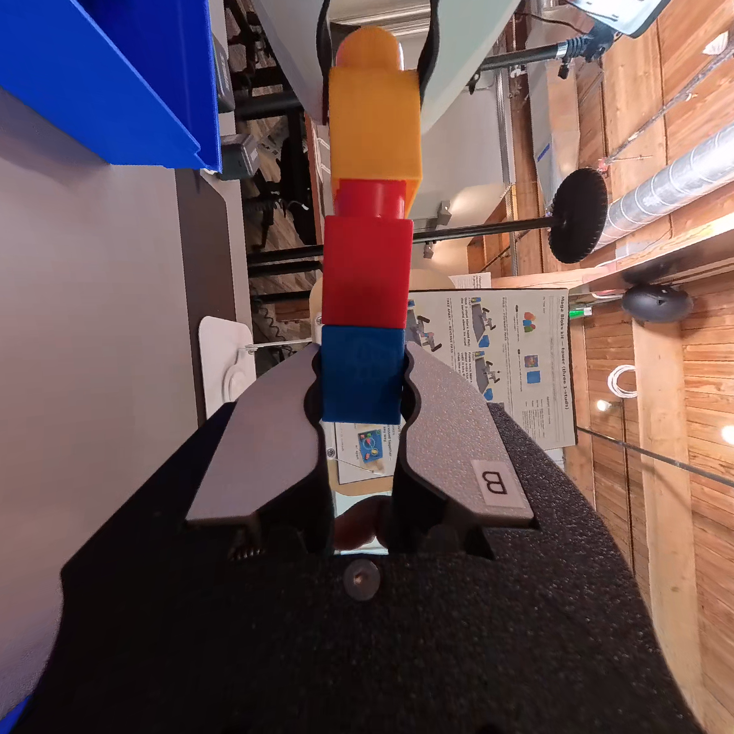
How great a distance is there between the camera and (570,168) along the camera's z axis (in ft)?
9.391

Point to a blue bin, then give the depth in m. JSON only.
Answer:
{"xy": [99, 79], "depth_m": 0.199}

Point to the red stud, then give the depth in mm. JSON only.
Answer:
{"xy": [371, 196], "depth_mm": 106}

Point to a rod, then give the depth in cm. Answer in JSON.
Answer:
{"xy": [489, 229], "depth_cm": 147.3}

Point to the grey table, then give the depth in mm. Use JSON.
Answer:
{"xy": [79, 317], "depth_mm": 252}

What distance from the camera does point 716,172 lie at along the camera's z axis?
1542 millimetres

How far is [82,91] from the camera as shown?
0.684 ft

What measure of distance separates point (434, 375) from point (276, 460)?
0.058m

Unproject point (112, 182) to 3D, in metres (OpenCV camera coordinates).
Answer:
(-0.244, -0.176, 0.294)

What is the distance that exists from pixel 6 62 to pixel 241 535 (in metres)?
0.322

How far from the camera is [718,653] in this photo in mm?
2522

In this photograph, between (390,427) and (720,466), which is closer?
(390,427)

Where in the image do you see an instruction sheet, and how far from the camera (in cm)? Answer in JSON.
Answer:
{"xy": [516, 365], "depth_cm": 52.5}

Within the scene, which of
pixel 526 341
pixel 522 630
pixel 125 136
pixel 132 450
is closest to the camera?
pixel 522 630

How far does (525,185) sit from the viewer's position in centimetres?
441.1

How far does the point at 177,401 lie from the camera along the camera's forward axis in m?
0.363

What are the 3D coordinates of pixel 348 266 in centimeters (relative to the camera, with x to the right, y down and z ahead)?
(-0.7, -3.6, 10.9)

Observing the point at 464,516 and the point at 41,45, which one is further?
the point at 41,45

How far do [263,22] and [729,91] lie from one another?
144.54 inches

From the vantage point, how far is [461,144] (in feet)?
14.823

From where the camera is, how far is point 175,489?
0.068 meters

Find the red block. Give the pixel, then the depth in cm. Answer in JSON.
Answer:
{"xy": [367, 274], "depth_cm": 10.9}

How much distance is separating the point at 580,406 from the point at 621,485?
94.4 centimetres
